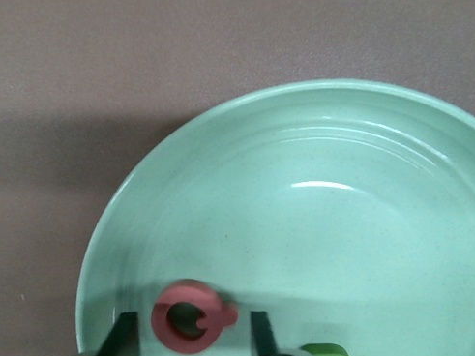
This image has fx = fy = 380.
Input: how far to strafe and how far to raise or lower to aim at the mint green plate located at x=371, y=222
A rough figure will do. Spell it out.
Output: Three inches to the right, two inches up.
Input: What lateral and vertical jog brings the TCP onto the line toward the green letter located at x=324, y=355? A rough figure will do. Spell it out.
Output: Two inches to the right, zero inches down.
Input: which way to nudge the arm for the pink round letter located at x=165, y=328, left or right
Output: Left.
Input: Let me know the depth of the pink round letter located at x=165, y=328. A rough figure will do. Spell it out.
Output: Six inches.
